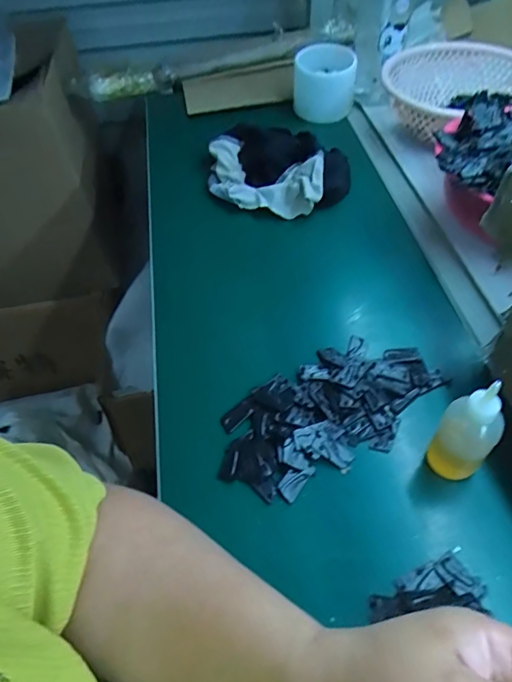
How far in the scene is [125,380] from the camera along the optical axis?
0.85m

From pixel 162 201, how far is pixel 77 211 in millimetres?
343

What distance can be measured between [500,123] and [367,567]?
45.2 centimetres

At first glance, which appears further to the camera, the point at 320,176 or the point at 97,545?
the point at 320,176

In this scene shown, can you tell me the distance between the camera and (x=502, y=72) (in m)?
0.64

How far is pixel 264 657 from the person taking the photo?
23.1 centimetres

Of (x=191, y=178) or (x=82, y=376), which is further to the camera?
(x=82, y=376)

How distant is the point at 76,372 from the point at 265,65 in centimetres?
75.1

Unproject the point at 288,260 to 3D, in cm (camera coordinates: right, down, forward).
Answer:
(4.0, -9.9, 59.7)

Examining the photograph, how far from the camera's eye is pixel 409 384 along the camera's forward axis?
421 millimetres

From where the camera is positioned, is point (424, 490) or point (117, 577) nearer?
point (117, 577)

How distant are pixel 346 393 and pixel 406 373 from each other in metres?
0.06

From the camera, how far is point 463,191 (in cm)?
46.1

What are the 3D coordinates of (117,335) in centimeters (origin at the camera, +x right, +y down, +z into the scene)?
(-25.9, -1.0, 90.7)

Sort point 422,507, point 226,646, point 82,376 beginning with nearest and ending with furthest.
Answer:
point 226,646 → point 422,507 → point 82,376

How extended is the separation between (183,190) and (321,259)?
188 mm

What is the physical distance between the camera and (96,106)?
0.81 metres

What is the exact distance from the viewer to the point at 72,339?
103.3 cm

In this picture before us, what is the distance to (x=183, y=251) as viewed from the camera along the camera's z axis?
0.56 meters

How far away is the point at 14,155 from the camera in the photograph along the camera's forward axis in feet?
2.30

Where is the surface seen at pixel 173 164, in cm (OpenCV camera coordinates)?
(-10.6, -22.8, 62.3)

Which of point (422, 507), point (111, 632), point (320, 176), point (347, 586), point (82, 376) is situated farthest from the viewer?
point (82, 376)

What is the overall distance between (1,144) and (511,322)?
0.70m
